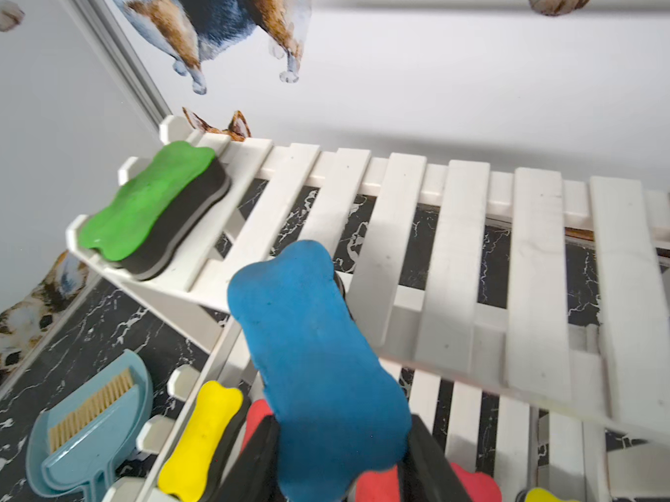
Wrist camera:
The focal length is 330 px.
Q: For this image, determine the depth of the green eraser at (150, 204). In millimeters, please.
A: around 160 millimeters
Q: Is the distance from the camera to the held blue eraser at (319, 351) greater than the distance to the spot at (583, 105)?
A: no
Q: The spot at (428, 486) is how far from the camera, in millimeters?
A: around 70 millimeters
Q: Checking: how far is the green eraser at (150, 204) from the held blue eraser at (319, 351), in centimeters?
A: around 11.4 centimeters
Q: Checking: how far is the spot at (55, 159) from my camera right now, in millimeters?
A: around 514 millimeters
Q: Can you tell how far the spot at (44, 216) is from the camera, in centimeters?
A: around 52.0 centimeters
